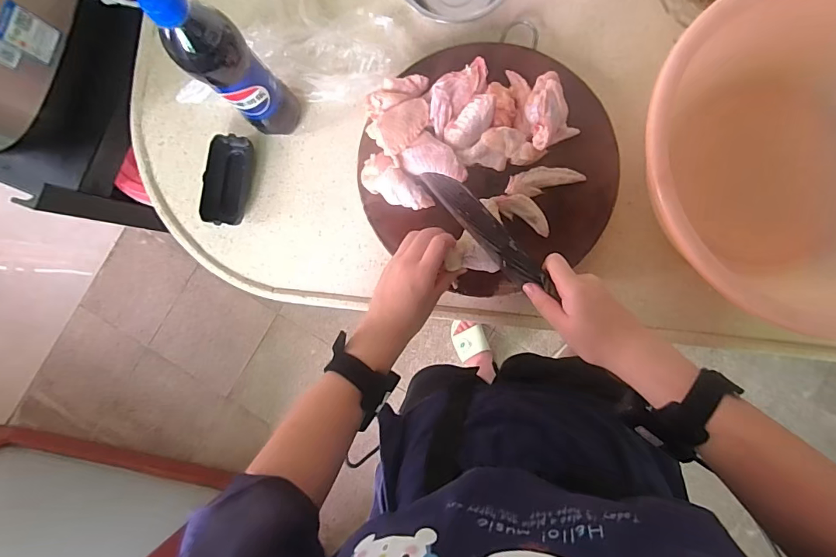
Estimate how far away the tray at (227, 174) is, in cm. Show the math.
Endpoints: (233, 134), (215, 225)
True size ≈ 11.8 cm
Size in the image = √((233 − 215)² + (225 − 134)²) = 93 px
Focal length ≈ 430 px
Depth = focal length × true size / size in the image = 430 × 11.8 / 93 = 54.6 cm
